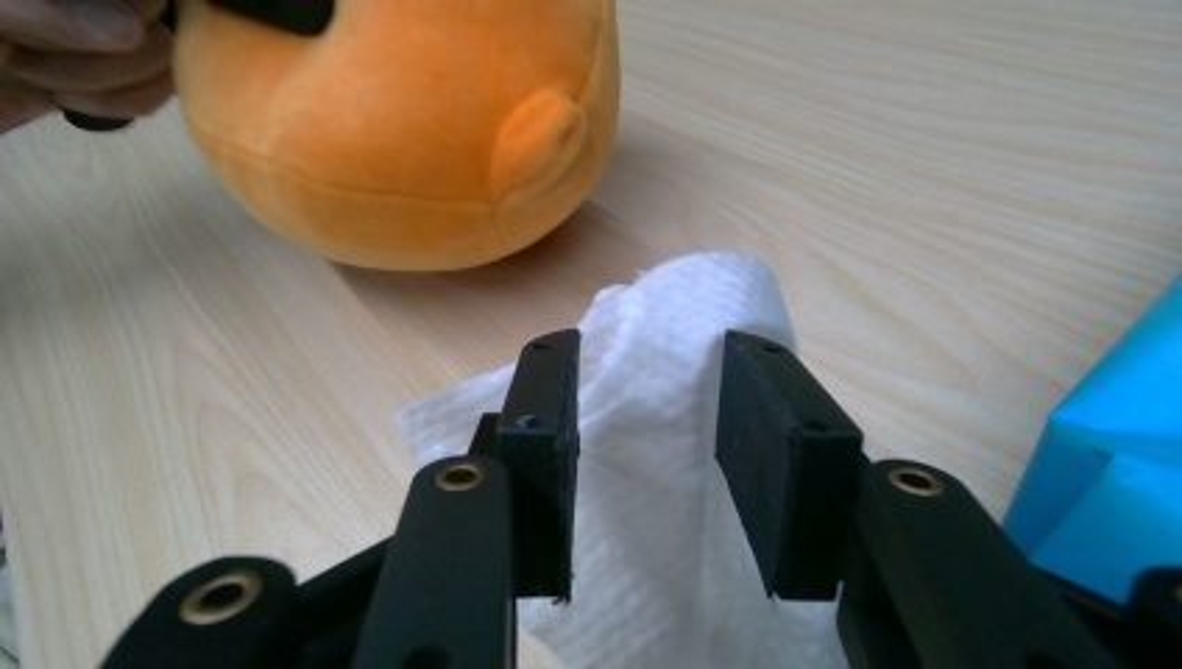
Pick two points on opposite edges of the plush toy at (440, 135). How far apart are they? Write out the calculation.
Actual size ≈ 13.3 cm
Edges: (193, 135), (614, 135)
Apparent size = 614 - 193 = 421 px
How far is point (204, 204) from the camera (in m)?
0.315
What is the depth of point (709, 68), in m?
0.308
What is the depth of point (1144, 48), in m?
0.250
